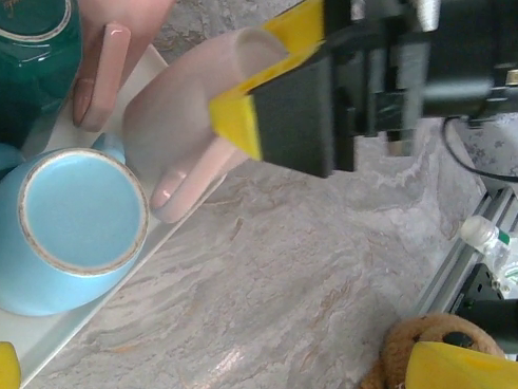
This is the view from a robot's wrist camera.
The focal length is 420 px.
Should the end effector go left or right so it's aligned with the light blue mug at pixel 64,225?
Left.
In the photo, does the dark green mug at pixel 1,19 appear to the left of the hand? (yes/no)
Yes.
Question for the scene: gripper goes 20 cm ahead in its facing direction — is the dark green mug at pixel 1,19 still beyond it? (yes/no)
No.
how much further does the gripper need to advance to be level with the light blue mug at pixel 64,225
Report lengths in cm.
About 8.3 cm.
